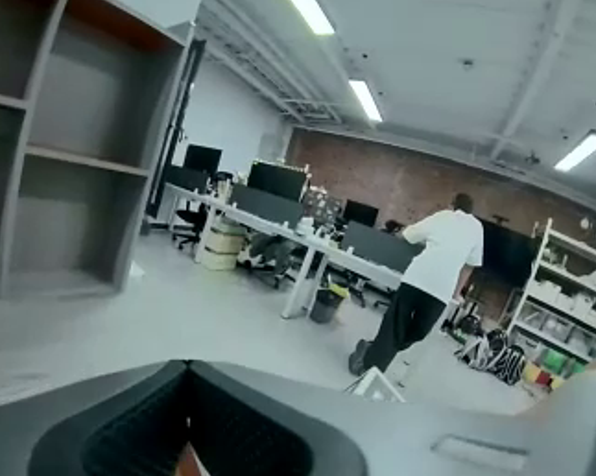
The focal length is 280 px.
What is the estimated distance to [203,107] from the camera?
11.117 ft

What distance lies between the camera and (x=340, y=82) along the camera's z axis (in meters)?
3.71

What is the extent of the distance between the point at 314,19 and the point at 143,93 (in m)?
1.97

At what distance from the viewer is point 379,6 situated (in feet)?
6.92

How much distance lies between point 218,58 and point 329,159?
2.65m

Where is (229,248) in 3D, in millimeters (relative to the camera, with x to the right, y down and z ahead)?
(-756, 120, 3120)

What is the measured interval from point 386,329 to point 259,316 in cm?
101.1

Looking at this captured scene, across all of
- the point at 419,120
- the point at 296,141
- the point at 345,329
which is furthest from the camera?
the point at 296,141

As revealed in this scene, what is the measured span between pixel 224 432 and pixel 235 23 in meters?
3.28

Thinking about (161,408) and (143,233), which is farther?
(143,233)

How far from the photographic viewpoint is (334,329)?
278.3 centimetres

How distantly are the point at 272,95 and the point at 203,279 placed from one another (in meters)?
3.10

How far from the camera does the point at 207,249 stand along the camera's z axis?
2996mm

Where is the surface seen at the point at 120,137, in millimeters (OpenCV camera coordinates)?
(-369, -225, 495)

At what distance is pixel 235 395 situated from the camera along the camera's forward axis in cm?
8.0

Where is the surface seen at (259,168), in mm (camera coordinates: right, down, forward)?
(-361, -690, 2751)

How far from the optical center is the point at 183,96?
2.74 meters

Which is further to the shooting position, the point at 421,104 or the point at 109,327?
the point at 421,104

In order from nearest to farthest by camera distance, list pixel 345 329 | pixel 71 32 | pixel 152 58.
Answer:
pixel 71 32, pixel 152 58, pixel 345 329

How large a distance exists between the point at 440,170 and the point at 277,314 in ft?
12.15

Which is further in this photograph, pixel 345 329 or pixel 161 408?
pixel 345 329

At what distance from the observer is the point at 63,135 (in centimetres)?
38.2

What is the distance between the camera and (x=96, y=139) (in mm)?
448
